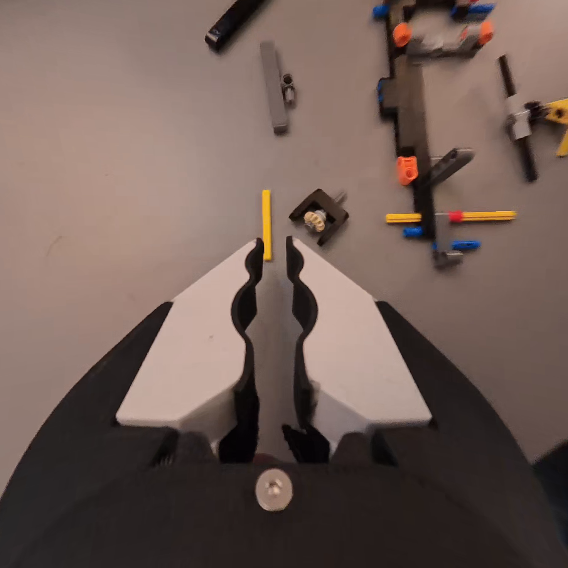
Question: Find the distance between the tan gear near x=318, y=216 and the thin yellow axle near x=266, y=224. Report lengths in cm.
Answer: 2.9 centimeters

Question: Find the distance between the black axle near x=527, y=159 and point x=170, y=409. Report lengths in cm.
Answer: 22.0 centimeters

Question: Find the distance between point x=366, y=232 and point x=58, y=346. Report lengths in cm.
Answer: 18.0 centimeters

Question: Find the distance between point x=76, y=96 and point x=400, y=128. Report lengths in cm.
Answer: 18.8 centimeters

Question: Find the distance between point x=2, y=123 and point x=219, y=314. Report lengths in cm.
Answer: 19.4 centimeters

